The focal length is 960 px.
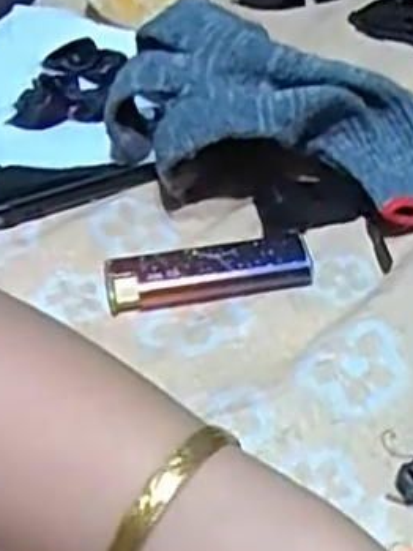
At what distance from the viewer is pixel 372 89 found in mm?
399

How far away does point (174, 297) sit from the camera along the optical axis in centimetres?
36.8

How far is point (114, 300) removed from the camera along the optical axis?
36.6cm

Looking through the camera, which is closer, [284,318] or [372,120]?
[284,318]

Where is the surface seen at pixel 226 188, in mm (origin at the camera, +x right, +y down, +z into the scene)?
(9, -38, 415)

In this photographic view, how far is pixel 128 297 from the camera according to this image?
0.366 meters

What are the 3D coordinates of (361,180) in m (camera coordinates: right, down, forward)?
(0.064, -0.039, 0.392)

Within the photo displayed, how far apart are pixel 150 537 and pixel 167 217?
0.189 meters

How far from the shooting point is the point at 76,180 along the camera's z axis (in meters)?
0.413

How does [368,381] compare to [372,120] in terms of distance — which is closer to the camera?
[368,381]

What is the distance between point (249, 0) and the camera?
527mm

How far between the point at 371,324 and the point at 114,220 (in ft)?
0.389

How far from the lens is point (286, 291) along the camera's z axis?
1.221ft

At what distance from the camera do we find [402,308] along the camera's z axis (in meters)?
0.360

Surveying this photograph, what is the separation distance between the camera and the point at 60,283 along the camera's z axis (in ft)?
1.242

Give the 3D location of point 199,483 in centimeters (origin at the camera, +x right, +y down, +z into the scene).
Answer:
(-0.2, 5.4, 25.1)

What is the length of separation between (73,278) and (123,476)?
13.9 cm

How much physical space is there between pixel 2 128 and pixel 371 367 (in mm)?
203

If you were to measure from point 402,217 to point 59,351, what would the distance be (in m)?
0.168

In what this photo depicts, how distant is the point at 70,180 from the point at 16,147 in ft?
0.107

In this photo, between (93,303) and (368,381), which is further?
(93,303)
